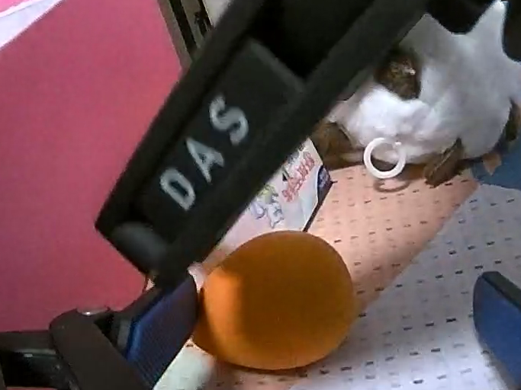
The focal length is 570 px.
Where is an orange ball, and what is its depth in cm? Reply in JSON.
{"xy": [279, 305], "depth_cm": 15.1}
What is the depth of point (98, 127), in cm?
20.9
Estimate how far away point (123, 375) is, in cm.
7.7
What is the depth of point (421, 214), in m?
0.21
